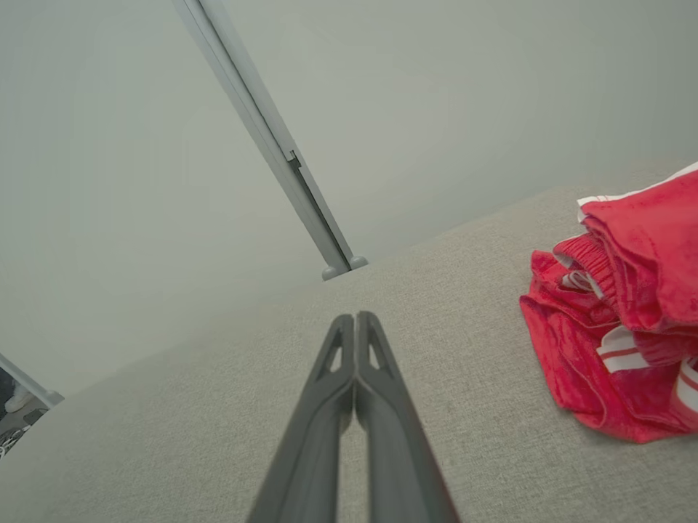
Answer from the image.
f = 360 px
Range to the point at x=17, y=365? 39.5 inches.
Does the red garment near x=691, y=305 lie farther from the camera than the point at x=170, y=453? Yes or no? No.
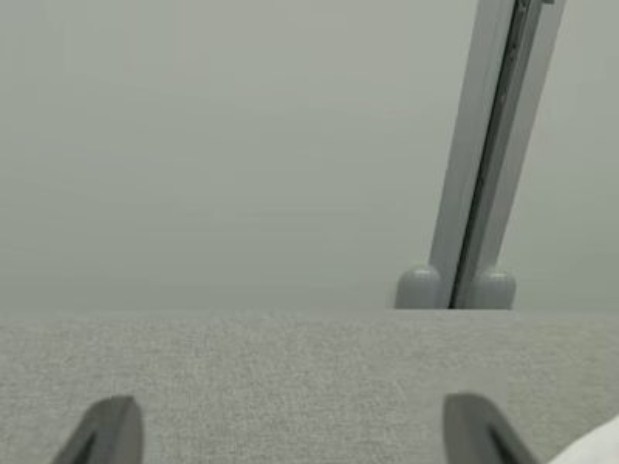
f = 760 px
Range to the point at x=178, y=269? 27.2 inches.
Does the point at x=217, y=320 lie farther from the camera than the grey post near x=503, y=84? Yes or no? No.
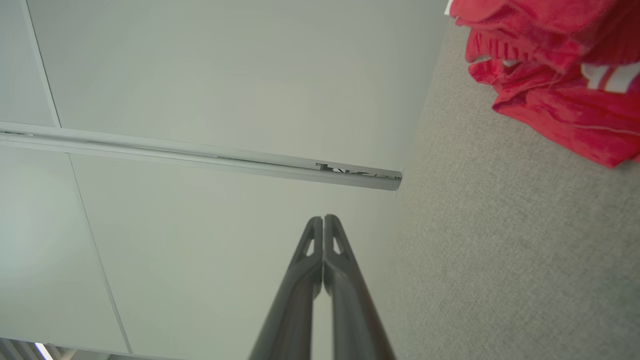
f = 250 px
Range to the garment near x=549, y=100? 5.6 inches.
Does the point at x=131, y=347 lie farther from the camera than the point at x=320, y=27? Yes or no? Yes.
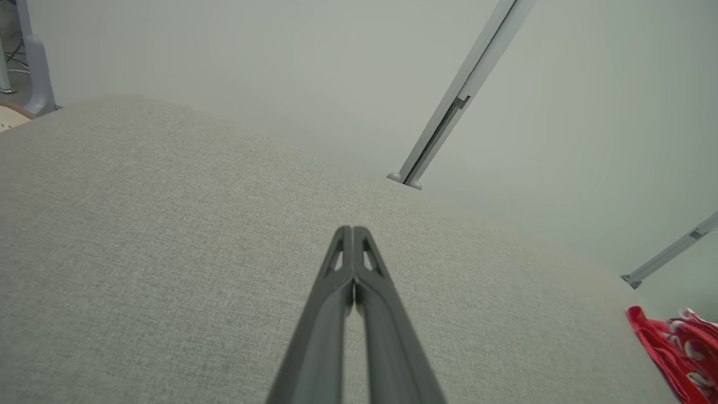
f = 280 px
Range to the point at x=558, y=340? 12.0 inches.
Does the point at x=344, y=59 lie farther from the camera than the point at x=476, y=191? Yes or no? No.
